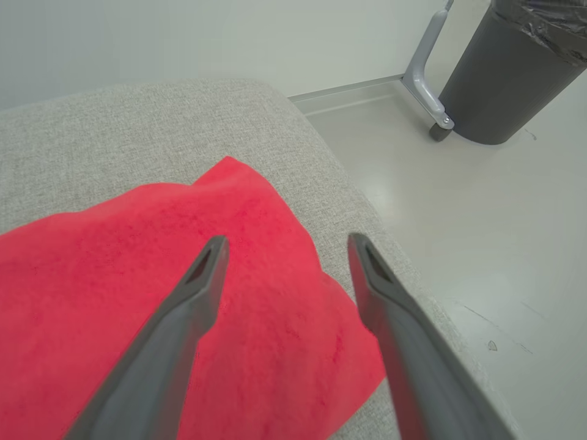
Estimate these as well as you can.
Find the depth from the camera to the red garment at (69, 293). 13.6 centimeters
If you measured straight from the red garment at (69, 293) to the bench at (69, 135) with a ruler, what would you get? 15.7 centimeters
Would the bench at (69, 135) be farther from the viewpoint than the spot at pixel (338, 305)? yes
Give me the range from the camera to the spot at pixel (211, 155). 24.5 centimeters
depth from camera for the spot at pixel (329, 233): 22.4 centimeters
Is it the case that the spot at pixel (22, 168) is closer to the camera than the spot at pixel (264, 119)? yes
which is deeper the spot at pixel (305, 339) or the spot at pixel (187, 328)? the spot at pixel (305, 339)
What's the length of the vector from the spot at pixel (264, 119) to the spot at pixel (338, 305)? 19.2 centimeters
